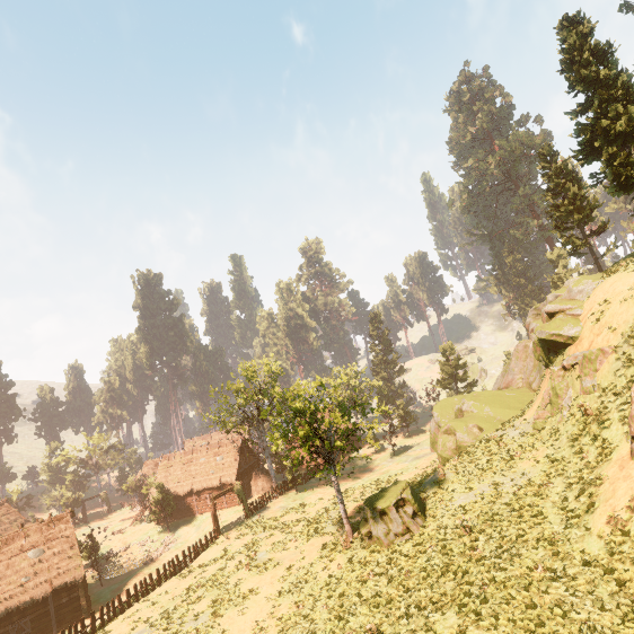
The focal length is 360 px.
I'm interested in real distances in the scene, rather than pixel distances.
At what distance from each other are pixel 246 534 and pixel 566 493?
26.1 metres

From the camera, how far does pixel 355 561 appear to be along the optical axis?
19193 millimetres

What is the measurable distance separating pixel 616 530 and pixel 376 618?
950cm

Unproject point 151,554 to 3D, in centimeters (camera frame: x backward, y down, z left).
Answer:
(-3838, 2576, 1781)

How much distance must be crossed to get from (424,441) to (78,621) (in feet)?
128

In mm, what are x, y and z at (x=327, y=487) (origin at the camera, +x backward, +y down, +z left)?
(-40232, 19579, -1268)

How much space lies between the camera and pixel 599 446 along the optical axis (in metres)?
15.7

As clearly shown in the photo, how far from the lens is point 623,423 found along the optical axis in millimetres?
15391

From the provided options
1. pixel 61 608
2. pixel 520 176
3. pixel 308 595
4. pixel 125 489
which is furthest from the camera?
pixel 520 176

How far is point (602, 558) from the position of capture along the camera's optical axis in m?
11.0

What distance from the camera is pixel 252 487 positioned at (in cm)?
4544

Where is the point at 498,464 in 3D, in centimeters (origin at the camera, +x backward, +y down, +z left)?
(-2130, 903, -1106)

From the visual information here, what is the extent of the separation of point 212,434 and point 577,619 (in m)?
69.0

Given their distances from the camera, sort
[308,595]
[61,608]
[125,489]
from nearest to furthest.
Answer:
[308,595], [61,608], [125,489]

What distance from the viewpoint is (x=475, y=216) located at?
78803mm

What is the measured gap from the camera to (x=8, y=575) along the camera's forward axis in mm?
27664

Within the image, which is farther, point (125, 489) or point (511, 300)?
point (511, 300)

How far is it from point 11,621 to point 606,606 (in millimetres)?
37430

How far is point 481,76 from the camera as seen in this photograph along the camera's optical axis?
77.0m

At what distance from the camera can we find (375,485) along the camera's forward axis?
34.1 m

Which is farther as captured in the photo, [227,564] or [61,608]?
[61,608]

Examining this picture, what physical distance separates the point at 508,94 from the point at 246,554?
87.6 m

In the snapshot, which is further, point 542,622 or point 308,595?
point 308,595
